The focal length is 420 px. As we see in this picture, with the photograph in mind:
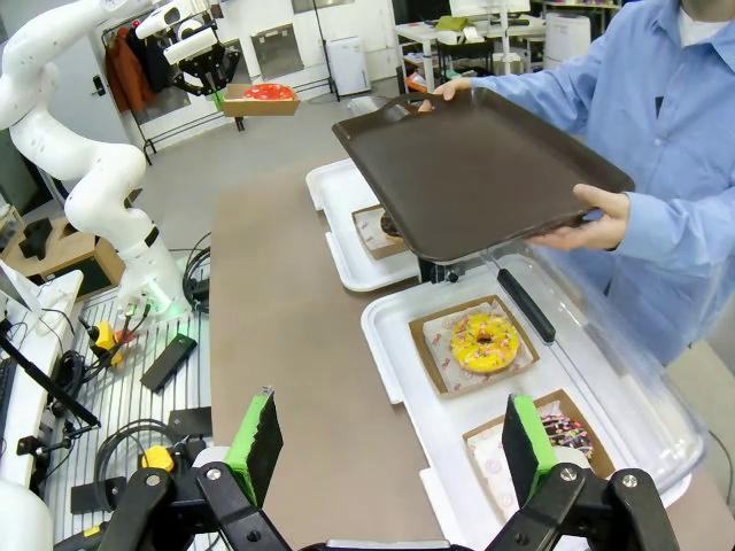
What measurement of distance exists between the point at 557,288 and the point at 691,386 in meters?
1.232

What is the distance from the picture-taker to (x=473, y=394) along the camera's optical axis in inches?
20.60

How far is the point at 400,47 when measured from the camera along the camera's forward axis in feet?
10.652

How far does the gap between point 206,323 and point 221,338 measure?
27.1cm

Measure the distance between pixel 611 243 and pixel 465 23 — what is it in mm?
2904

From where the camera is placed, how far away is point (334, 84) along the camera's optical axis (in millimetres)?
3830

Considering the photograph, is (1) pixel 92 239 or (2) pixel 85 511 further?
(1) pixel 92 239

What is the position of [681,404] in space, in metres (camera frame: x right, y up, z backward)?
(0.404, -0.155, -0.417)

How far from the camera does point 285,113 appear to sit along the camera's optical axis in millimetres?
686

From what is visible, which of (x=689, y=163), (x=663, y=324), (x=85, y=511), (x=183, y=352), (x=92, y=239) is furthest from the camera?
(x=92, y=239)

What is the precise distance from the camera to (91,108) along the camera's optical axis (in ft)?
9.795

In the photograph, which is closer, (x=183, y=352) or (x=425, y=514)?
(x=425, y=514)

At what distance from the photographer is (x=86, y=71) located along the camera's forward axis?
2764 millimetres

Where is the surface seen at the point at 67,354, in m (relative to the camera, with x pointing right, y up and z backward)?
(-0.749, -0.172, -0.840)

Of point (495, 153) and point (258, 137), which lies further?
point (258, 137)

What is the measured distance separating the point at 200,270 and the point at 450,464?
0.820 meters

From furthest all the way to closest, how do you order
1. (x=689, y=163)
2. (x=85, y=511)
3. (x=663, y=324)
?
(x=85, y=511) → (x=663, y=324) → (x=689, y=163)

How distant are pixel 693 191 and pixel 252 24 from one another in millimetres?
4080

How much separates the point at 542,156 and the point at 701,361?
1451mm

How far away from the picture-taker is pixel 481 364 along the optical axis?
524 mm

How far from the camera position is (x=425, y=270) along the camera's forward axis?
2.145ft

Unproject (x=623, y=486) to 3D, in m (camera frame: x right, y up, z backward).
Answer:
(0.061, -0.049, -0.080)

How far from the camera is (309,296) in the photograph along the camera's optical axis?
715 mm
